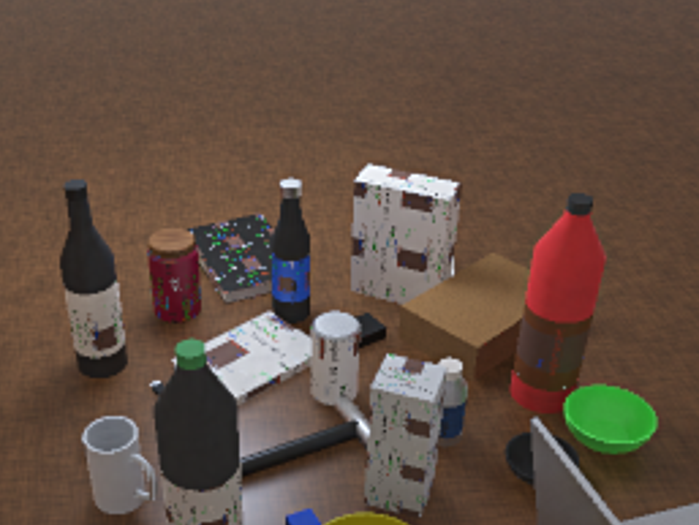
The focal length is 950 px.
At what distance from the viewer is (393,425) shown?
1.101 meters

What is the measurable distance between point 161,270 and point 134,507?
40.9cm

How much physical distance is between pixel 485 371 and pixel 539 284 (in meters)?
0.211

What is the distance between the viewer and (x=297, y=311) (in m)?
1.495

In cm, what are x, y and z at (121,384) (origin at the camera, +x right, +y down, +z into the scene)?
(-33.4, 17.9, 136.0)

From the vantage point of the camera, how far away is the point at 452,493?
3.953 feet

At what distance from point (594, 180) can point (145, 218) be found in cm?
87.4

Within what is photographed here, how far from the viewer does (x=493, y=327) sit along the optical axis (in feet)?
4.613

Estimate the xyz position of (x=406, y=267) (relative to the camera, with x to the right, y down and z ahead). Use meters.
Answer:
(0.088, 0.010, 1.519)

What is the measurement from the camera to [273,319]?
58.41 inches

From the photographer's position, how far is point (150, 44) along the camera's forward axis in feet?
8.389

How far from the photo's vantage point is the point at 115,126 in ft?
6.950

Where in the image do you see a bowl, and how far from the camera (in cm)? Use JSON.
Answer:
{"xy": [610, 420], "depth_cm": 132.8}

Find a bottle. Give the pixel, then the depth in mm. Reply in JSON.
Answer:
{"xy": [558, 308], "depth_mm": 1251}

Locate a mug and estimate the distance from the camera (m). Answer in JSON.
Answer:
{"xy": [118, 466], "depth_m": 1.106}

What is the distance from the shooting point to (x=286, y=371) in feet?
4.524
